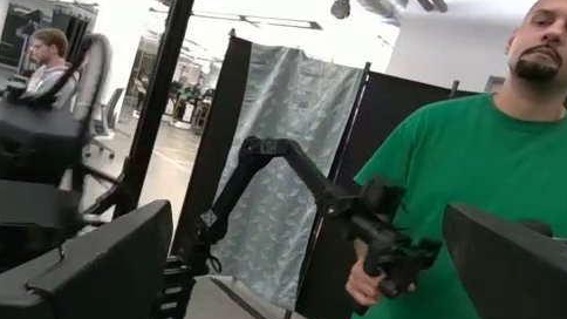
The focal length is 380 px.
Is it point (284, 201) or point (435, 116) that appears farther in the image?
point (284, 201)

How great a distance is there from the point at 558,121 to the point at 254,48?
2.253 meters

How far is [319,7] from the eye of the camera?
4.062 meters

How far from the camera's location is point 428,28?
3275 mm

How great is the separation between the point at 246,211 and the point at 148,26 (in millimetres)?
3363

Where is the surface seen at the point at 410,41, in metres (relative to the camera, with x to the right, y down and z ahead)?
(1.125, -1.043, 3.349)

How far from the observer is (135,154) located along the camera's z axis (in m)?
0.769

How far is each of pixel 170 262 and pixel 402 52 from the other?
3.013m

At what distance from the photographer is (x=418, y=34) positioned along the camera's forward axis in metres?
3.317

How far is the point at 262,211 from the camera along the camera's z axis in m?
2.714

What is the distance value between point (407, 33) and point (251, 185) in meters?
1.977

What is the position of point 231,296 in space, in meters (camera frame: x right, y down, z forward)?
(-0.368, 0.961, 2.675)

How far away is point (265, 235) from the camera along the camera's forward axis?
2.699m

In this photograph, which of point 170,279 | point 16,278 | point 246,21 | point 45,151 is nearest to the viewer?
point 16,278

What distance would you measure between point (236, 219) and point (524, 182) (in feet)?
7.620

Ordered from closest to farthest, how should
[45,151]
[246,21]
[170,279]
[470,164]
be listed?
1. [45,151]
2. [470,164]
3. [170,279]
4. [246,21]

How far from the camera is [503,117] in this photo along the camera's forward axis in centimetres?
71.5

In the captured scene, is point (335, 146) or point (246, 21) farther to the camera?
point (246, 21)

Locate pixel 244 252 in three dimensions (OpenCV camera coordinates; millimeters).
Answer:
(-288, 681, 2781)

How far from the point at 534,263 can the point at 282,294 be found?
2679 millimetres

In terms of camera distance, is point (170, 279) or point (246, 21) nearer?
point (170, 279)

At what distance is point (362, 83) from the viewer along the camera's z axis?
2.409m

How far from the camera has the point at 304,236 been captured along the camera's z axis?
254.5cm
